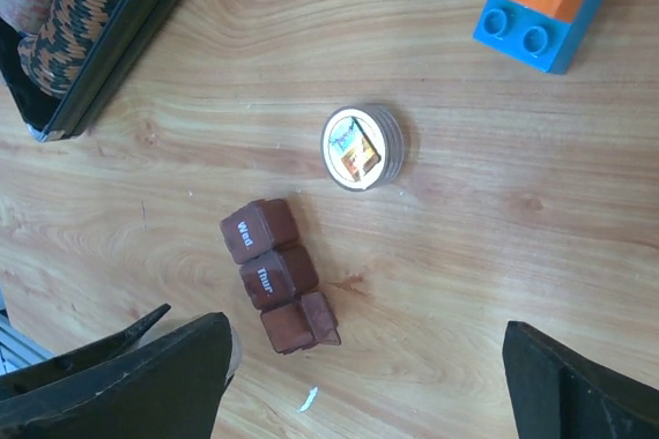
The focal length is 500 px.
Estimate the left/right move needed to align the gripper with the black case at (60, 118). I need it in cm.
Left by 22.4 cm

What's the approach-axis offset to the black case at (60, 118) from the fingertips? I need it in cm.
22.1 cm

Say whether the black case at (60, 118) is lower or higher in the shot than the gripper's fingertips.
Higher

